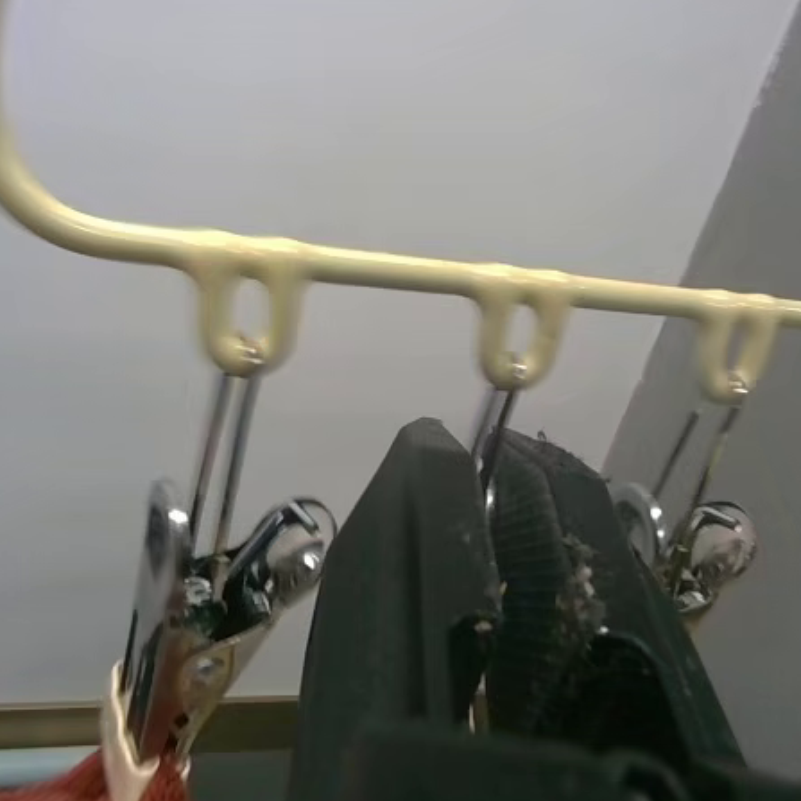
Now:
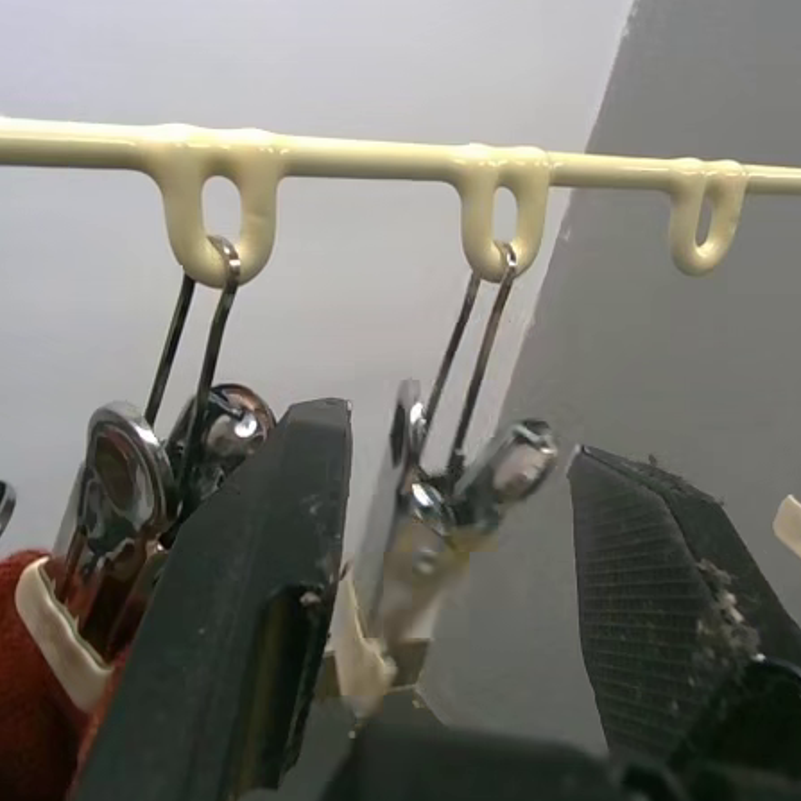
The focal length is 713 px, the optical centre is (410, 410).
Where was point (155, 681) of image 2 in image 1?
on the gripper
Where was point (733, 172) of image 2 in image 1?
moved
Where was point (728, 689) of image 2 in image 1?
on the gripper
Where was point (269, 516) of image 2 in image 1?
on the gripper
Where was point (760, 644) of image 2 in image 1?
on the gripper
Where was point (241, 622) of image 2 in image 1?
on the gripper
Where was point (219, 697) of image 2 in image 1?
on the gripper
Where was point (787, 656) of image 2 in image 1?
on the gripper
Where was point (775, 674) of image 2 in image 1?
on the gripper
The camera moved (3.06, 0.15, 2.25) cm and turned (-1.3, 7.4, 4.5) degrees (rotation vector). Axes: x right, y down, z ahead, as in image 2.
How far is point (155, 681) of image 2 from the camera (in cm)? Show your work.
In image 1: it moves with the camera, so can't triangulate
Depth ~ 5.7 cm
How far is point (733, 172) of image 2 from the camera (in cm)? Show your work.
In image 1: it moved, so can't triangulate
Depth ~ 16.0 cm
